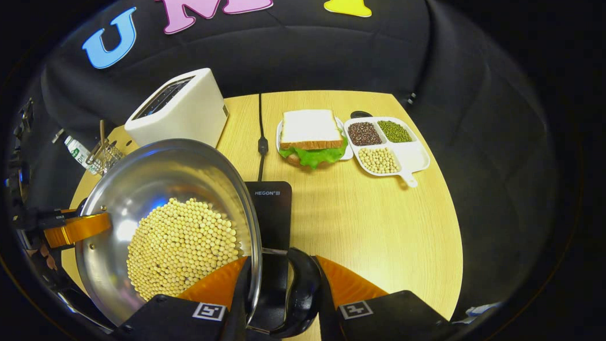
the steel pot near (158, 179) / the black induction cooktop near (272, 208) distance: 163 millimeters.
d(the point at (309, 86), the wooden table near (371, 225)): 586 millimeters.
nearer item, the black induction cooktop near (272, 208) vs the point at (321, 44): The black induction cooktop near (272, 208).
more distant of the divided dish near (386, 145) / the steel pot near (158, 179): The divided dish.
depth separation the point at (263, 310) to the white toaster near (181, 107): 92 millimeters.
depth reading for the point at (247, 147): 370 millimeters.
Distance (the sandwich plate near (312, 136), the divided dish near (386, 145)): 142 millimeters.
